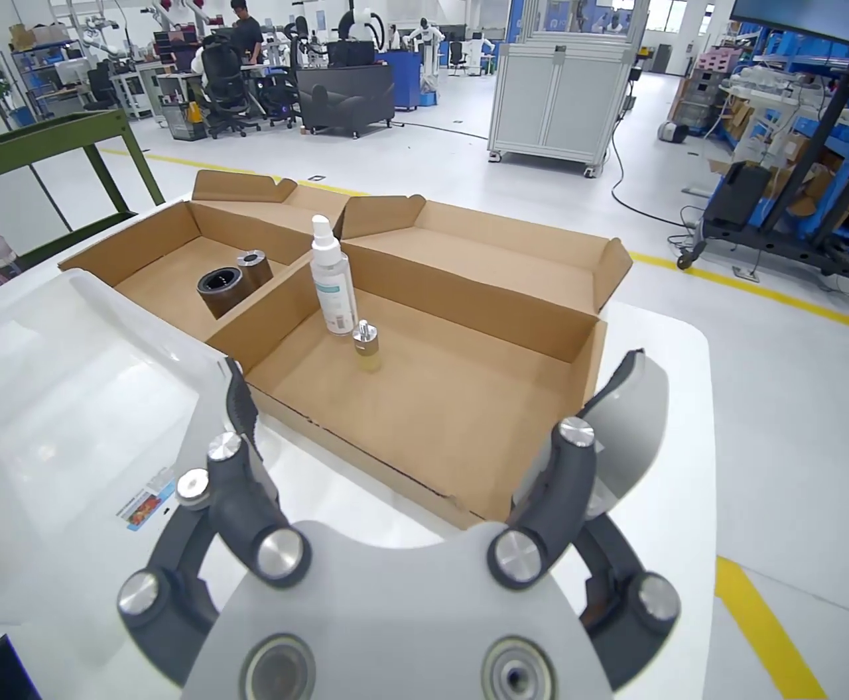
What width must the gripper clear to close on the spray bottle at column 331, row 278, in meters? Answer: approx. 0.039 meters
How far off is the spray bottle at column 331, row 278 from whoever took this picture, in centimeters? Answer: approx. 32.4 centimeters
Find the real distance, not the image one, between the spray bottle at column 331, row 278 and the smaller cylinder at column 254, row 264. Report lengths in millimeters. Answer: approx. 113 millimeters
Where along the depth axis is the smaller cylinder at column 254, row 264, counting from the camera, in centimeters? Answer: approx. 36.9 centimeters
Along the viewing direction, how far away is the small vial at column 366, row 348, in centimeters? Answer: approx. 32.7 centimeters
